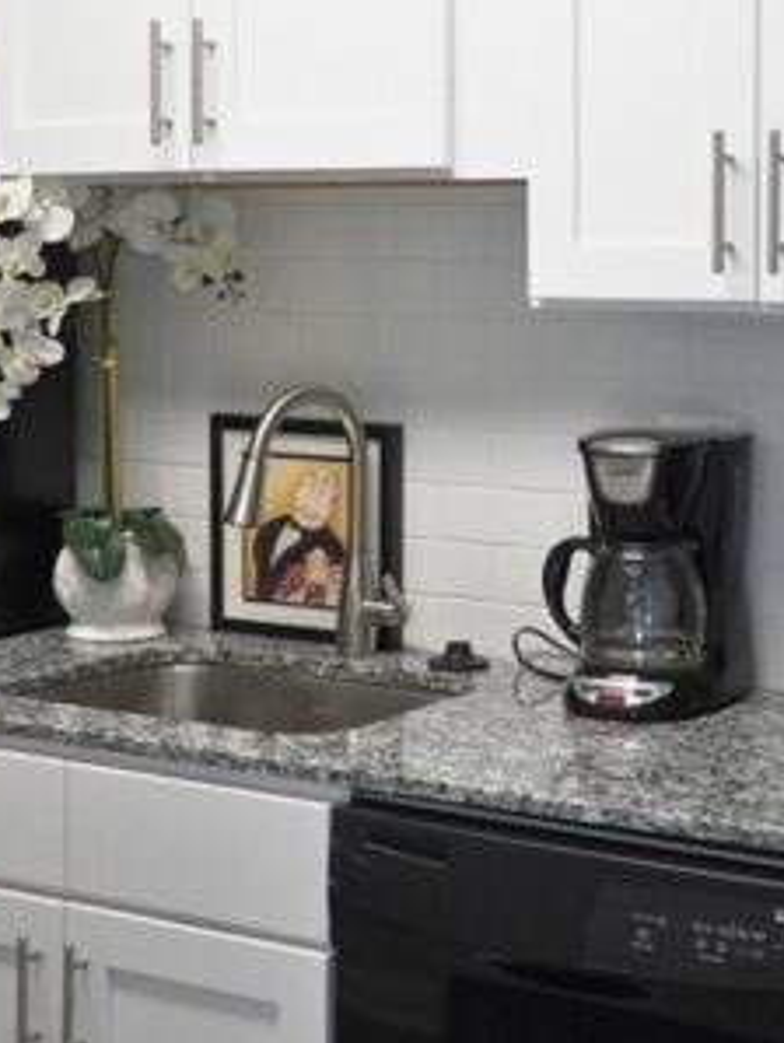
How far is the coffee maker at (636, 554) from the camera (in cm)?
276.8
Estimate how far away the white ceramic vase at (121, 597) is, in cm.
326.6
